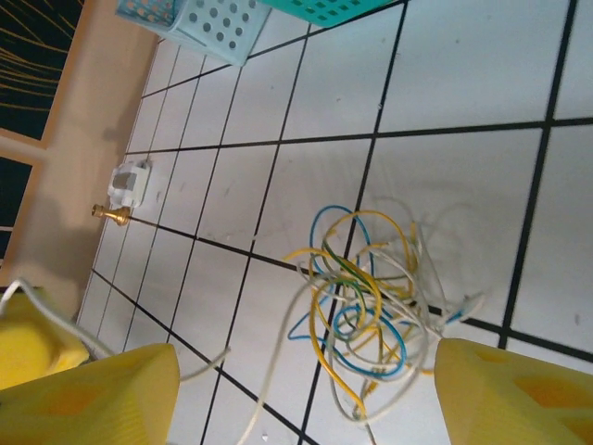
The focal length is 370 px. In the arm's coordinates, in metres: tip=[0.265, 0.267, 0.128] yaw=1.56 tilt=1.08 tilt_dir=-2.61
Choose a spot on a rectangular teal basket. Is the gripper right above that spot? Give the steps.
Rectangular teal basket: at (324, 13)
Going straight down, the gripper lands at: (477, 365)
Offset right in the image ~ -0.050 m
Offset up in the image ~ 0.249 m
Image right, in the arm's axes = (cos(yaw), sin(yaw)) = (cos(1.56), sin(1.56)) = (0.011, 1.000)
Image up, in the arm's axes = (-sin(yaw), cos(yaw)) = (-1.000, 0.011)
Move = offset right * image right + offset up * image up = -0.050 * (0.011, 1.000) + 0.249 * (-1.000, 0.011) = (-0.250, -0.047) m
New position = tip + move = (0.265, 0.267) + (-0.250, -0.047) = (0.015, 0.220) m
Distance to move = sqrt((-0.250)**2 + (-0.047)**2) = 0.254 m
Lined up (within 0.02 m)? 0.254 >= 0.02, so no
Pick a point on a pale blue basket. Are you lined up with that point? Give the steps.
Pale blue basket: at (219, 28)
Going straight down, the gripper lands at: (477, 365)
Offset right in the image ~ -0.161 m
Offset up in the image ~ 0.310 m
Image right, in the arm's axes = (cos(yaw), sin(yaw)) = (cos(1.56), sin(1.56)) = (0.011, 1.000)
Image up, in the arm's axes = (-sin(yaw), cos(yaw)) = (-1.000, 0.011)
Move = offset right * image right + offset up * image up = -0.161 * (0.011, 1.000) + 0.310 * (-1.000, 0.011) = (-0.312, -0.158) m
New position = tip + move = (0.265, 0.267) + (-0.312, -0.158) = (-0.047, 0.109) m
Distance to move = sqrt((-0.312)**2 + (-0.158)**2) = 0.350 m
Lined up (within 0.02 m)? 0.350 >= 0.02, so no
